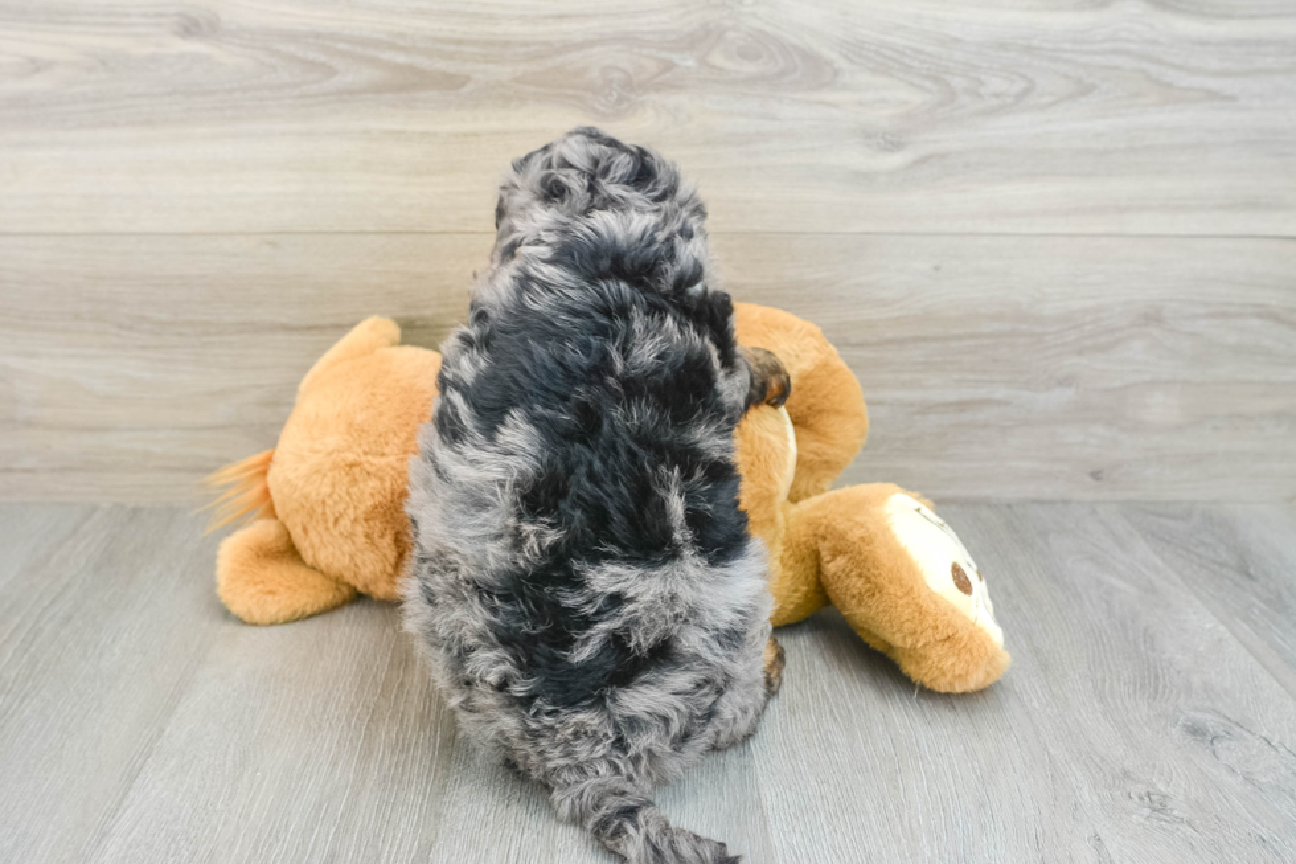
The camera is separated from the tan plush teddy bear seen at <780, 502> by 55.8 cm.
